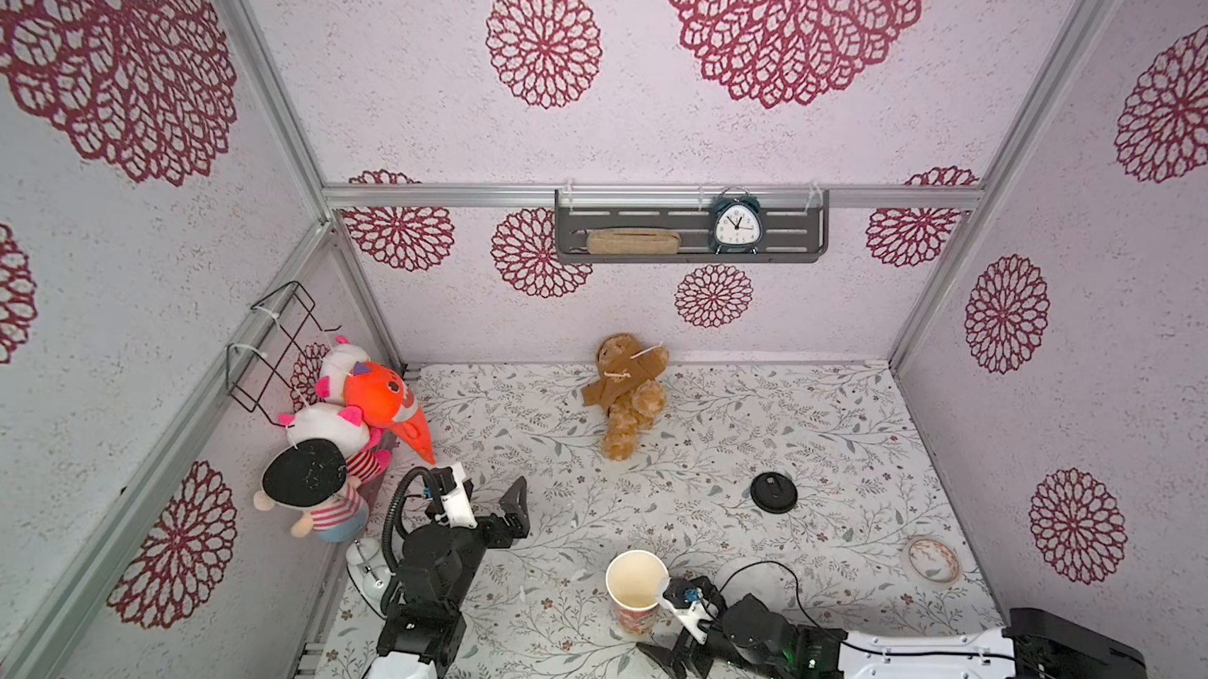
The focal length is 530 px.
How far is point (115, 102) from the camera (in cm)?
58.0
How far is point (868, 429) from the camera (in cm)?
112.3
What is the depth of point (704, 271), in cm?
110.3
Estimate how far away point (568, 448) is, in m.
1.093
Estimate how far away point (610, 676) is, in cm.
81.5
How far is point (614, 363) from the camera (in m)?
1.118
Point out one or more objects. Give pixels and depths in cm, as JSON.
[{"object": "black cup lid", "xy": [773, 492], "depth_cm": 100.7}, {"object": "brown teddy bear plush", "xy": [627, 382], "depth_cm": 109.1}, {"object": "teal alarm clock", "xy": [737, 225], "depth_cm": 91.6}, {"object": "pink white pig plush", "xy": [328, 418], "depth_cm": 85.8}, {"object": "black-haired doll plush", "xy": [315, 477], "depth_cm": 78.4}, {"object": "black wire basket", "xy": [261, 370], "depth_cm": 76.8}]
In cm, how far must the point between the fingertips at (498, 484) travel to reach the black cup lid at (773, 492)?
52.1
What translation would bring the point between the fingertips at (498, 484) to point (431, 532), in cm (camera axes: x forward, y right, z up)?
-18.4, -3.5, -3.2
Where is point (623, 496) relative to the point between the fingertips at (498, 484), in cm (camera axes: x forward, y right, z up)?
21.0, 19.1, -5.1
